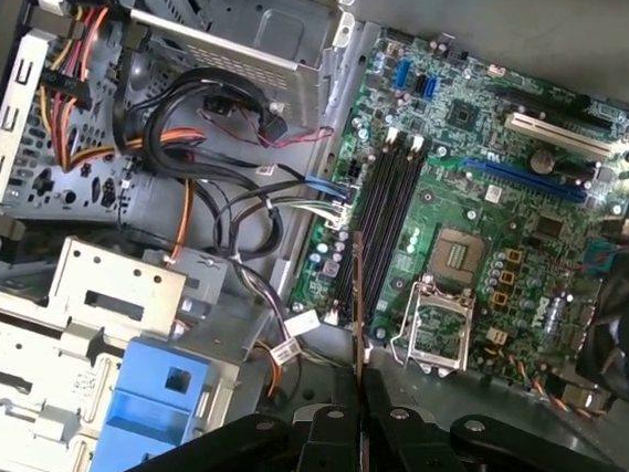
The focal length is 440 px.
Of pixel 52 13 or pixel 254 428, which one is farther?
pixel 52 13

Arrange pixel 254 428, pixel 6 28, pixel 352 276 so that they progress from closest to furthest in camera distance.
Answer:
pixel 254 428 < pixel 6 28 < pixel 352 276

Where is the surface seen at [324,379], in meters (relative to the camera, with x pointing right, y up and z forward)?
(0.008, -0.120, 0.362)

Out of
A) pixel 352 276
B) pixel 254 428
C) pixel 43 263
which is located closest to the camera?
pixel 254 428

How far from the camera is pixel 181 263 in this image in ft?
1.017

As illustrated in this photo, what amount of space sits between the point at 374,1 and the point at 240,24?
112mm

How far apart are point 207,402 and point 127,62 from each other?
0.175 metres

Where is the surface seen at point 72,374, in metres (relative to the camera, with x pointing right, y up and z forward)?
(-0.116, -0.067, 0.210)

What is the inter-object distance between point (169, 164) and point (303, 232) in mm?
125

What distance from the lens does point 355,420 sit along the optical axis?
10.5 cm

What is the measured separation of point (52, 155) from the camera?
24.2cm

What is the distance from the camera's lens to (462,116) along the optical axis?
1.148ft

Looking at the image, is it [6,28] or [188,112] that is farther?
[188,112]

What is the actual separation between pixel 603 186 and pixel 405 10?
21.5cm

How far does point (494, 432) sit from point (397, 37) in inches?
12.68

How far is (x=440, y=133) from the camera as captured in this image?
35.1 centimetres

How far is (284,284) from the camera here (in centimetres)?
35.9

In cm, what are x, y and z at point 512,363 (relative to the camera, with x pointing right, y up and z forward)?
(16.5, -10.6, 35.5)

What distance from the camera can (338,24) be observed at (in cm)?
21.0

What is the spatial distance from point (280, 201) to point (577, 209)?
247 millimetres

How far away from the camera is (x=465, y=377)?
1.164ft

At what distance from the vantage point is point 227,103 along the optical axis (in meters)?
0.319

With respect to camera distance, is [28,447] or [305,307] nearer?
[28,447]
